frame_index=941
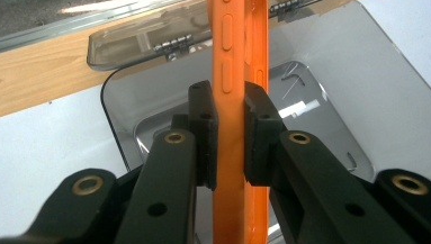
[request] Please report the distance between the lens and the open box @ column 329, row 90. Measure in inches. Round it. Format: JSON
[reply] {"answer_in": 12}
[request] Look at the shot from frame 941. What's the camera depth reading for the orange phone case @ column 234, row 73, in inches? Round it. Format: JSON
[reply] {"answer_in": 4}
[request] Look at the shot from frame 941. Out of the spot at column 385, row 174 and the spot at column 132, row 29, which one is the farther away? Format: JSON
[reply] {"answer": "spot at column 132, row 29"}
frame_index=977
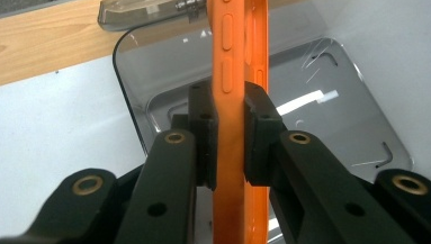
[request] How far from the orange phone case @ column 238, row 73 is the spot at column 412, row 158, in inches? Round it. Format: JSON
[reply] {"answer_in": 10}
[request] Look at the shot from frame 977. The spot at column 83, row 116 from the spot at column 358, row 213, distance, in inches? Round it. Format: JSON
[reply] {"answer_in": 9}
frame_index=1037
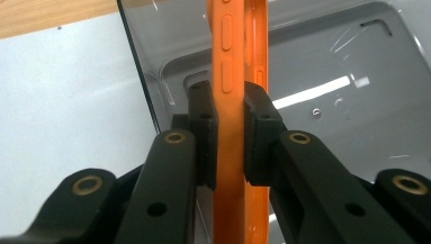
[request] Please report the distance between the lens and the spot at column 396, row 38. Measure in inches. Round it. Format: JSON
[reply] {"answer_in": 9}
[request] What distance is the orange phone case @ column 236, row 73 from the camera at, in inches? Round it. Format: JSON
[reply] {"answer_in": 4}
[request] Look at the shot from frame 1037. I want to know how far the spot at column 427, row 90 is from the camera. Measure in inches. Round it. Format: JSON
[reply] {"answer_in": 8}
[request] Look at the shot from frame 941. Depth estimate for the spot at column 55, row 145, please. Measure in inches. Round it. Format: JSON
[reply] {"answer_in": 9}
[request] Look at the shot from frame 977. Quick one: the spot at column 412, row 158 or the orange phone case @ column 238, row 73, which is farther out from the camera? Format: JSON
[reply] {"answer": "spot at column 412, row 158"}
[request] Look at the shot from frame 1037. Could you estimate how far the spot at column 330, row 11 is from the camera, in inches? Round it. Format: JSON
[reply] {"answer_in": 9}
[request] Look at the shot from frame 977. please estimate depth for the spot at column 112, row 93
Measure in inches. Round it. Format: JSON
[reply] {"answer_in": 9}
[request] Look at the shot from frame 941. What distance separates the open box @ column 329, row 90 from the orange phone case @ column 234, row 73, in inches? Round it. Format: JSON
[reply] {"answer_in": 9}
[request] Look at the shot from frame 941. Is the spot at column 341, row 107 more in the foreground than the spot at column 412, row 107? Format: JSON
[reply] {"answer": false}
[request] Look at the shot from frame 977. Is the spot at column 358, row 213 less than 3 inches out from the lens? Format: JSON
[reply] {"answer": true}
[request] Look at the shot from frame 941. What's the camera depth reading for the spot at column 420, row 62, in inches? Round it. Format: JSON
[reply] {"answer_in": 13}
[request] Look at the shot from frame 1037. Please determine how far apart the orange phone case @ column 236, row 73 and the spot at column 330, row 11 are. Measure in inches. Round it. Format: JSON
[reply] {"answer_in": 7}
